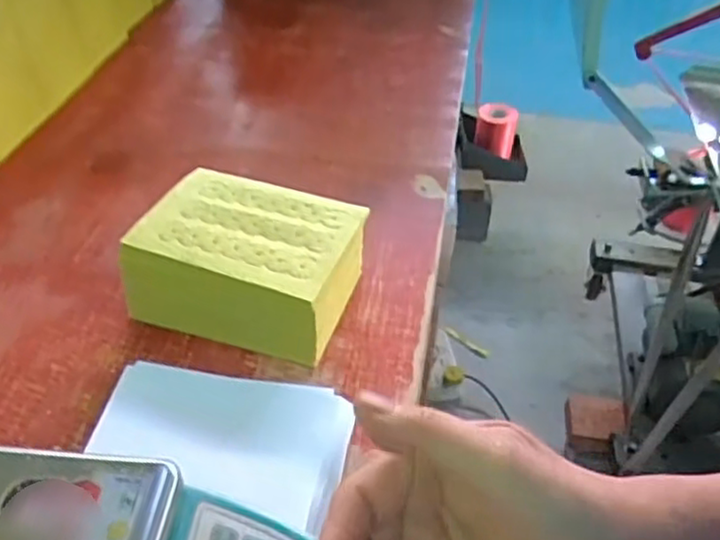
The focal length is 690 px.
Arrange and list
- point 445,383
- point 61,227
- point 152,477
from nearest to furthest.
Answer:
point 152,477 < point 61,227 < point 445,383

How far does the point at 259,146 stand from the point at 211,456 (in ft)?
1.304

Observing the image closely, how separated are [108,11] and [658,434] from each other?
3.338ft

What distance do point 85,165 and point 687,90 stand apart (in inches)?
41.14

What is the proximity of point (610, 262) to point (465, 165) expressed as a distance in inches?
18.23

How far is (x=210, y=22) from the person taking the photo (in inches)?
38.66

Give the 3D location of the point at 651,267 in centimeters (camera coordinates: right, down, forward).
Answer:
(70.7, -0.5, 167.1)

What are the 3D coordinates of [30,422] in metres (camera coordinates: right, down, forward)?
(-0.230, 0.107, 0.480)

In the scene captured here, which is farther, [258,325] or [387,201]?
[387,201]

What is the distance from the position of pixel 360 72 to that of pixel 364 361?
1.495 ft

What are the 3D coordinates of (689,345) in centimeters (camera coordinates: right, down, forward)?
(60.1, 13.8, 125.6)

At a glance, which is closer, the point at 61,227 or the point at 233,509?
the point at 233,509

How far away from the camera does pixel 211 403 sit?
462mm

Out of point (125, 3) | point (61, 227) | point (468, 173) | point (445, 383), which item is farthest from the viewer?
point (468, 173)

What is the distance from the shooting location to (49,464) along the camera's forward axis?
1.128ft

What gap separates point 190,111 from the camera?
80.0 cm

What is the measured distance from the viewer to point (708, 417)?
124.6cm

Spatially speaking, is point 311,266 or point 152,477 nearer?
point 152,477

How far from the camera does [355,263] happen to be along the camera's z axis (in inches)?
22.63

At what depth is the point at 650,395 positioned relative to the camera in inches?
51.09

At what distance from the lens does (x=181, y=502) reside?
0.348 meters

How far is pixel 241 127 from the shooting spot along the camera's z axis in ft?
2.521

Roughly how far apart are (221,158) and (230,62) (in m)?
0.240
